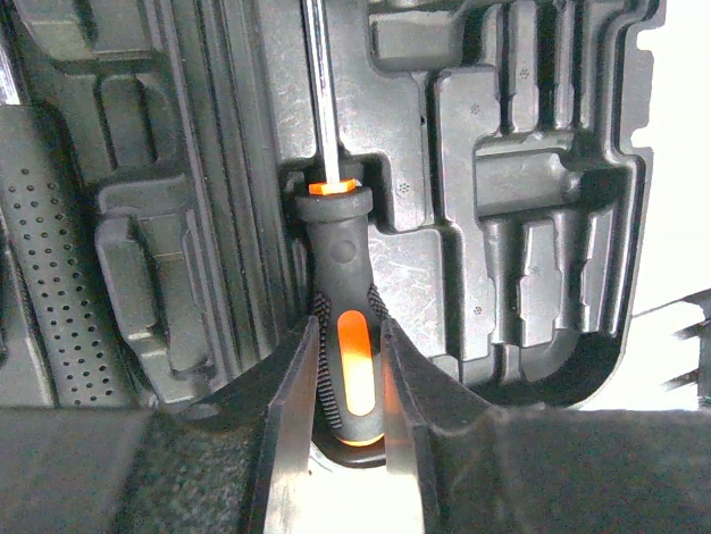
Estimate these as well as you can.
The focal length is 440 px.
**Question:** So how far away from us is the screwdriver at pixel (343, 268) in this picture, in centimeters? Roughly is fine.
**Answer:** 14cm or so.

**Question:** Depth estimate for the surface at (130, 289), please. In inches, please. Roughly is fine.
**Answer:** It's 5in away.

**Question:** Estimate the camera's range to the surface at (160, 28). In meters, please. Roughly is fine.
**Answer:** The camera is 0.12m from the surface at (160, 28).

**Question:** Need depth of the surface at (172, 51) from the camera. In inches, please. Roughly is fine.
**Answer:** Somewhere near 5in.

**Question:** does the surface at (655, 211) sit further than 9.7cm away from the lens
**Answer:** Yes

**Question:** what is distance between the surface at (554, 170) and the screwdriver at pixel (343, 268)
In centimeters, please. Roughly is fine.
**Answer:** About 9cm apart.

